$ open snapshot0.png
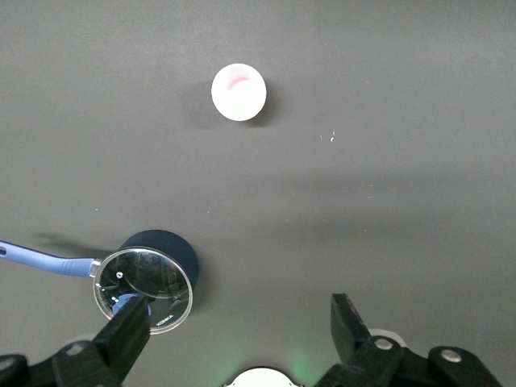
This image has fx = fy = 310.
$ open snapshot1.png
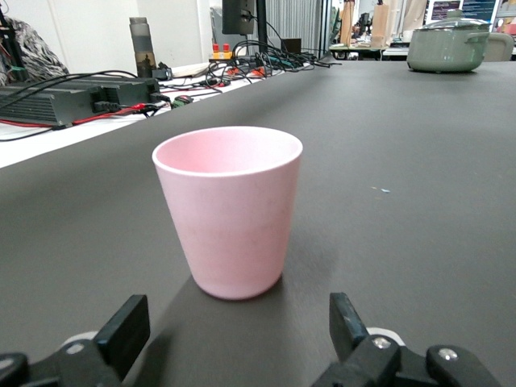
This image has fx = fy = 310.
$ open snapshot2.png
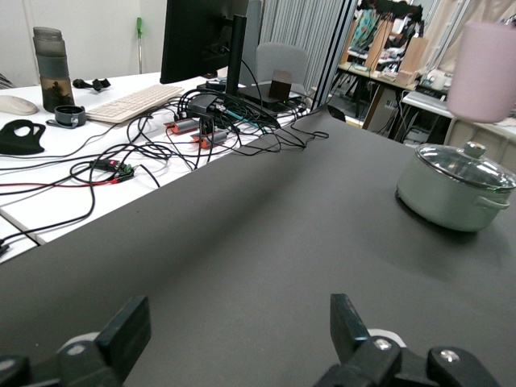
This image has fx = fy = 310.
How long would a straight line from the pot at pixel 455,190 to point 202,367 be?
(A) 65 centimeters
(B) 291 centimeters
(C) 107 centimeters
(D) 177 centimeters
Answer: A
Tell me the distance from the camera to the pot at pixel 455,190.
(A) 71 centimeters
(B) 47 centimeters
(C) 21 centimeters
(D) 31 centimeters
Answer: A
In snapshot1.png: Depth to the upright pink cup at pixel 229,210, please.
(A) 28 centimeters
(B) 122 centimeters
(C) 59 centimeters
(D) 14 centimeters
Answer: D
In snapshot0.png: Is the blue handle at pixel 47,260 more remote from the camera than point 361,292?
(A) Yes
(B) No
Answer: B
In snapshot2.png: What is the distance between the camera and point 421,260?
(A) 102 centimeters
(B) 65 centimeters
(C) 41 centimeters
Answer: B
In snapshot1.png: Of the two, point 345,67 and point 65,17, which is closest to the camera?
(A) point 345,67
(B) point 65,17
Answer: A
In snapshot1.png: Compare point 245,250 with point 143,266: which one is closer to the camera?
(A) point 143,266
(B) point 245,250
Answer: B
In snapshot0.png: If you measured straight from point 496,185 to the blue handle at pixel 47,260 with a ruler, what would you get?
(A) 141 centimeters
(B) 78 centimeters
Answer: B
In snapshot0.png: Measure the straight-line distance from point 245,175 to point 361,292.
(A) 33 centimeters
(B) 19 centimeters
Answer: A
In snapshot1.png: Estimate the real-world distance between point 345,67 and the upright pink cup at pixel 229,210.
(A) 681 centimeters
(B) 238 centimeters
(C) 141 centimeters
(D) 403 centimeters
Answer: C
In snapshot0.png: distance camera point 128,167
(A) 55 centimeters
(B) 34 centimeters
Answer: A
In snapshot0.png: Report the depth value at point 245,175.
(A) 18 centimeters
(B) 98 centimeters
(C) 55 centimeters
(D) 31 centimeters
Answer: C
